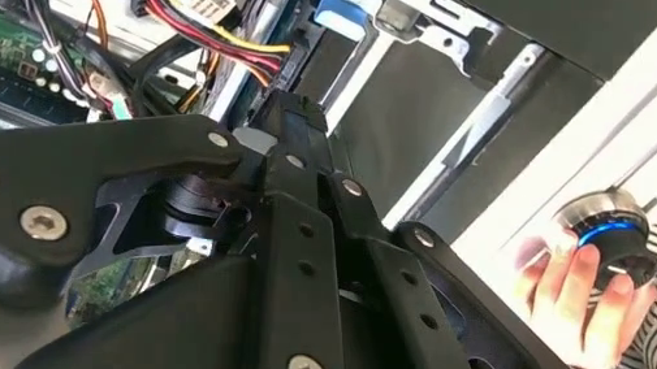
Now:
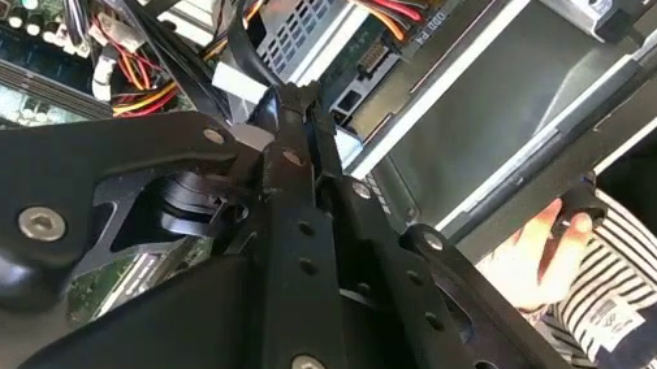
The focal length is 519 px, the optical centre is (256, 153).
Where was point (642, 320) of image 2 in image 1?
out of view
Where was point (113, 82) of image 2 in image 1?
hidden
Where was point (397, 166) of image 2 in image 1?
hidden
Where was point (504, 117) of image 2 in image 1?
[432, 154]
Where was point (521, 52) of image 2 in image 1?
[448, 92]
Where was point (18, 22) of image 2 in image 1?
[43, 82]
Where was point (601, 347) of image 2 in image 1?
out of view
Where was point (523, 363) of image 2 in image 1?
on the gripper
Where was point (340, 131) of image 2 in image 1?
hidden
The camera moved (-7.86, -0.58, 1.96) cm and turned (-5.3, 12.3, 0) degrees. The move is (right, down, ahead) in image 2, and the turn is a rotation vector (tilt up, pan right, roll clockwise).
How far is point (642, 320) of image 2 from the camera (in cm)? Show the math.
Same point in image 1: out of view, so can't triangulate
Estimated depth: about 59.1 cm
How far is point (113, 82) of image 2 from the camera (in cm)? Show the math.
Same point in image 1: hidden, so can't triangulate
Estimated depth: about 24.8 cm
